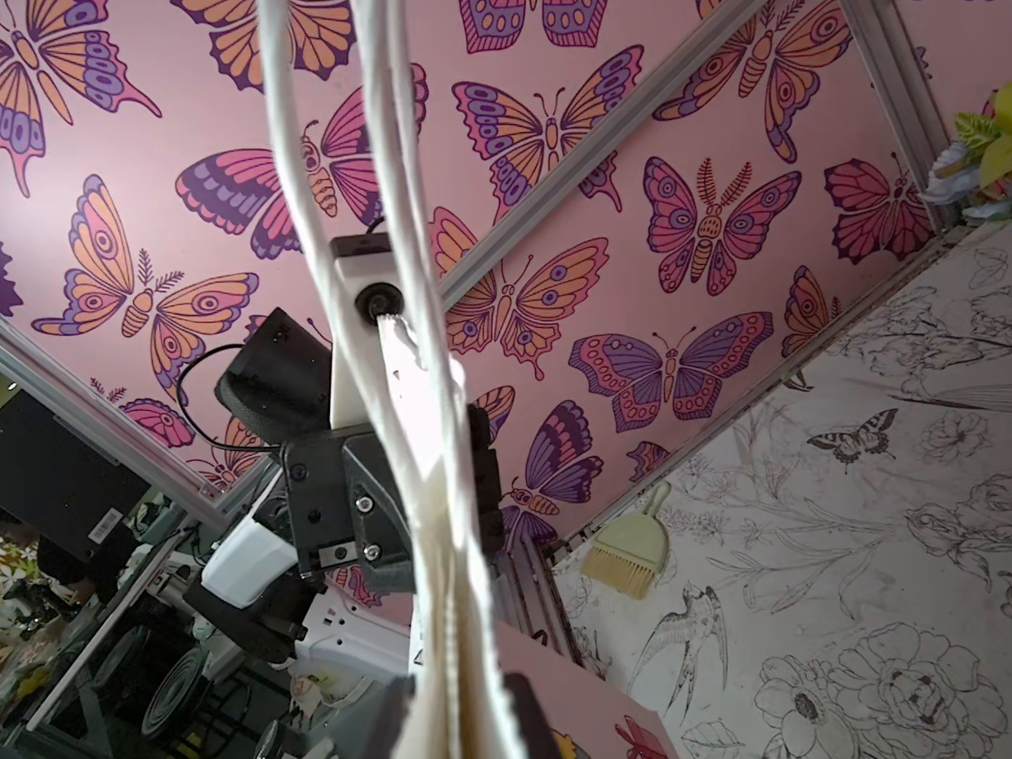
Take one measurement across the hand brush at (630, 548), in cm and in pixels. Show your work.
True span ≈ 15.5 cm
Opposite edges: (612, 587), (663, 481)
Span in the image = √((663 − 612)² + (587 − 481)²) = 118 px
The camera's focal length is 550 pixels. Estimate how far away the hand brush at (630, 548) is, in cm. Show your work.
Depth = focal length × true span ÷ span in the image = 550 × 15.5 ÷ 118 = 72.2 cm
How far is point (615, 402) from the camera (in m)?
0.81
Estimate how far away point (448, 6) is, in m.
0.61
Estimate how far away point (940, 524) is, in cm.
50.5
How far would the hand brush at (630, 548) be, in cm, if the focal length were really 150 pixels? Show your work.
Depth = focal length × true span ÷ span in the image = 150 × 15.5 ÷ 118 = 19.7 cm
